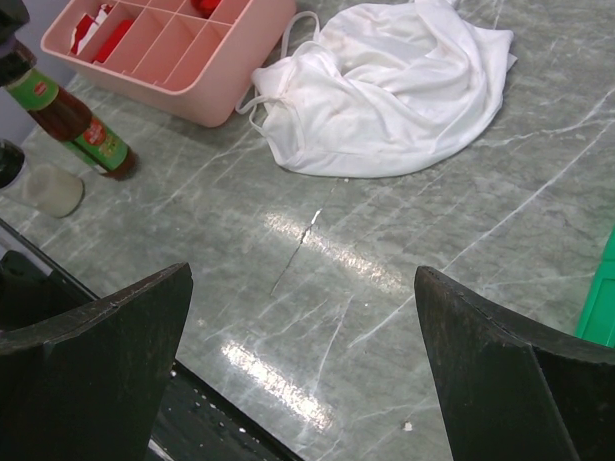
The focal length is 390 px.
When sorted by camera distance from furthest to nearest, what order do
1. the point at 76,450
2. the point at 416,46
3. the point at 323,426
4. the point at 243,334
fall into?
the point at 416,46 > the point at 243,334 > the point at 323,426 > the point at 76,450

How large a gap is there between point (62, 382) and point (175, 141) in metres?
0.485

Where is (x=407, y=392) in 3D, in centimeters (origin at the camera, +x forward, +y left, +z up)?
(33.9, -8.7, -14.0)

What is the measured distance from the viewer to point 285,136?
1.502 ft

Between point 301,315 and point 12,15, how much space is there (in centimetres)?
31.2

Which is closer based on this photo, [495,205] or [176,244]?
[495,205]

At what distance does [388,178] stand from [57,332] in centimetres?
36.5

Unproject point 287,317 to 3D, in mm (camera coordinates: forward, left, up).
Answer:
(394, 20, -87)

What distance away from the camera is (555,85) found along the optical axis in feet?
1.292

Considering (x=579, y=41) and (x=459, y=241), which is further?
(x=579, y=41)

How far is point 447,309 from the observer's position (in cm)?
11.2

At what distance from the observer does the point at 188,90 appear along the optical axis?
427mm

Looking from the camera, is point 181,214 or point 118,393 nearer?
point 118,393

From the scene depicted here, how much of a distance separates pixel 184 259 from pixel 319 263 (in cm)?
16.2

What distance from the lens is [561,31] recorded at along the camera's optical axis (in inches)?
16.25

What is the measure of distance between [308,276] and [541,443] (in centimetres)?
33.8

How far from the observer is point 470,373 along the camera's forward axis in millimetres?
95

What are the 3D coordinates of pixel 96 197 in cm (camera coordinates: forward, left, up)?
(53.1, 28.5, 4.5)

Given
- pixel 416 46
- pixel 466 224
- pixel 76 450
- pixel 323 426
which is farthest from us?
pixel 416 46

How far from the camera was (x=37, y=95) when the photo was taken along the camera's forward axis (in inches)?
15.94

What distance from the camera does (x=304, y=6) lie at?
1.773ft

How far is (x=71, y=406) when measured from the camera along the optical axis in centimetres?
8.1

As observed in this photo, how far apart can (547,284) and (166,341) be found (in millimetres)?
327
